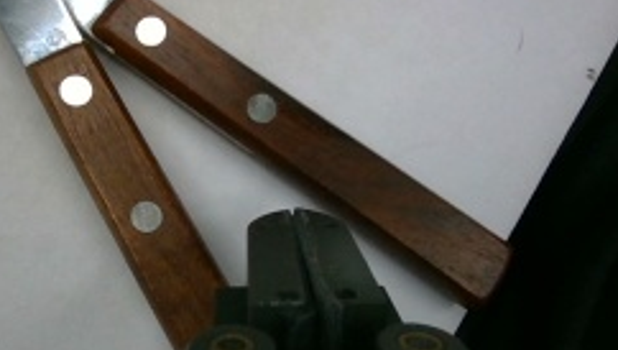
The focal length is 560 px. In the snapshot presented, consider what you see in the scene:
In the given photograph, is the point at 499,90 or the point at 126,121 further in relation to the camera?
the point at 499,90

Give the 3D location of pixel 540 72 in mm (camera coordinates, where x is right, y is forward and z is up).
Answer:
(55, 142, 24)

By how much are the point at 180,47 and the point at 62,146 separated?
0.032m

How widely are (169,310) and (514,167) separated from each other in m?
0.086

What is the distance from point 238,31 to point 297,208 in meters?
0.042

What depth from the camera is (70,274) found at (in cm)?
10.5

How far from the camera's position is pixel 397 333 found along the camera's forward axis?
2.73 inches

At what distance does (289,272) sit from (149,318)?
0.137 ft

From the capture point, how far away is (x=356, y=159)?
0.115 meters

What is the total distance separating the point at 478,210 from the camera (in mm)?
130

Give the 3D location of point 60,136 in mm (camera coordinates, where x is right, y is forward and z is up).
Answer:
(-48, 102, 7)

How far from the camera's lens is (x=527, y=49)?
0.143 meters

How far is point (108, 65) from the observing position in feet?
0.380

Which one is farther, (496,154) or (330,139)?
(496,154)

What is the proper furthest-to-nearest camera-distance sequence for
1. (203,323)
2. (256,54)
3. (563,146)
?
1. (563,146)
2. (256,54)
3. (203,323)

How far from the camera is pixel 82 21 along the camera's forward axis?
0.368 ft

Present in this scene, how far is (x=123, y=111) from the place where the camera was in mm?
104

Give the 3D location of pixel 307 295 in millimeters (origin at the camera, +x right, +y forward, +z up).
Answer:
(0, 76, -17)

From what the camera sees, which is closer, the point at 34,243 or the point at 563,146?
the point at 34,243

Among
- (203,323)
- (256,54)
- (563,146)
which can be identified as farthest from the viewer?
(563,146)

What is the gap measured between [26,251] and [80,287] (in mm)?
13

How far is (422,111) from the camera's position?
0.132 metres

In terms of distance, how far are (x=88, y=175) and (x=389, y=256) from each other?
0.065 meters
